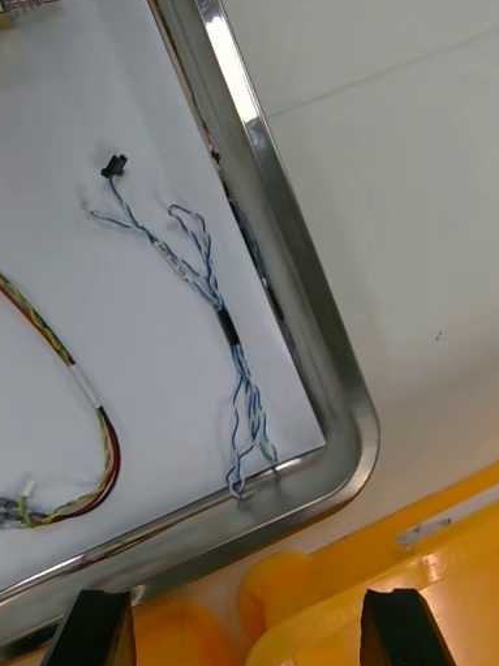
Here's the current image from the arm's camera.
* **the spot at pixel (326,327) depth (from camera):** 241 mm
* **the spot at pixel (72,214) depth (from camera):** 247 mm
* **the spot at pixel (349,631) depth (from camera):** 285 mm
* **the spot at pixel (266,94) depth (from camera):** 261 mm
